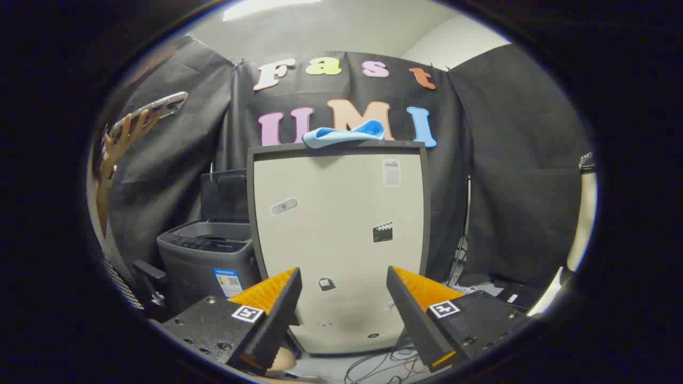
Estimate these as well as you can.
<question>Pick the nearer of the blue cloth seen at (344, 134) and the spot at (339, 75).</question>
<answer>blue cloth seen at (344, 134)</answer>
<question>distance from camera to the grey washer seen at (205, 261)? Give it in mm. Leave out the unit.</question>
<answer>317</answer>
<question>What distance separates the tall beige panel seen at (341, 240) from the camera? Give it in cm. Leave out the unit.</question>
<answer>33.8</answer>
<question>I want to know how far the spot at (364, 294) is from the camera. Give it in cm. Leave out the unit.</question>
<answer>34.7</answer>
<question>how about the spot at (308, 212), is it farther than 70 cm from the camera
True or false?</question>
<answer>False.</answer>
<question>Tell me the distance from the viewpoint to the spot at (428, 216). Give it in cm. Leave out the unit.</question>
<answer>36.8</answer>
